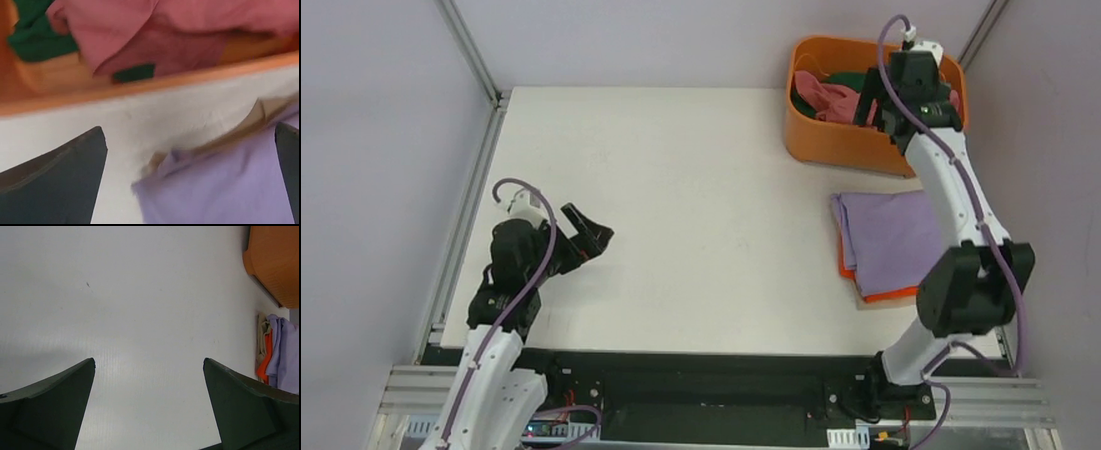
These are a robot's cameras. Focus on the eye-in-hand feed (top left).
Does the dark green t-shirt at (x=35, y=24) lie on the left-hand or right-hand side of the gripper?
left
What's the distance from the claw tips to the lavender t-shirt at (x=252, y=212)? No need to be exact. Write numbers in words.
twenty-one centimetres
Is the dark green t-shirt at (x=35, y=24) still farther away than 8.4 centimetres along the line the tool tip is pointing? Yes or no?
yes
